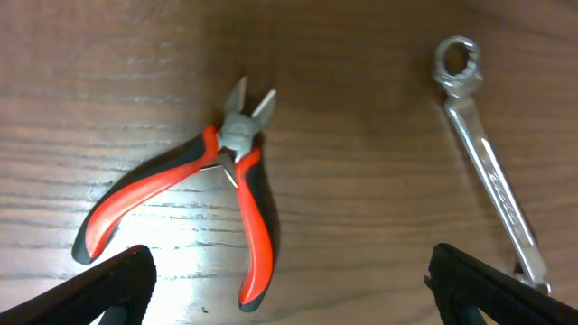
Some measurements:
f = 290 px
required lateral move for the pliers: left
gripper centering move for the silver wrench: right 81 millimeters; up 47 millimeters
